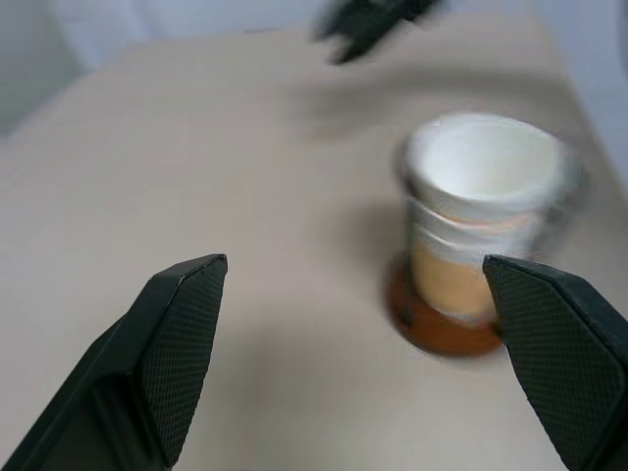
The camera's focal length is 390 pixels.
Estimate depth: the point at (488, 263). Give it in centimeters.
I'd estimate 10.3 cm.
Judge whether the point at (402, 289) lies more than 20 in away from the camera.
No
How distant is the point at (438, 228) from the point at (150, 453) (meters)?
Around 0.165 m, point to point.
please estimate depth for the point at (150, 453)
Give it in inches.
I'd estimate 2.5 in.
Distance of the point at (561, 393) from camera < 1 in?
No
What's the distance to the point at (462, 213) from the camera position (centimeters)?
Approximately 18.0 cm.
